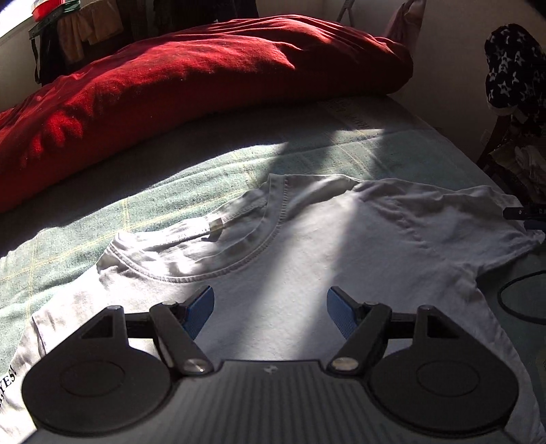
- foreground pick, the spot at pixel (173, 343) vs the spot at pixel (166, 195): The spot at pixel (173, 343)
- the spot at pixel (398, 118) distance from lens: 447 millimetres
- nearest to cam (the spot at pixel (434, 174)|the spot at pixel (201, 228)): The spot at pixel (201, 228)
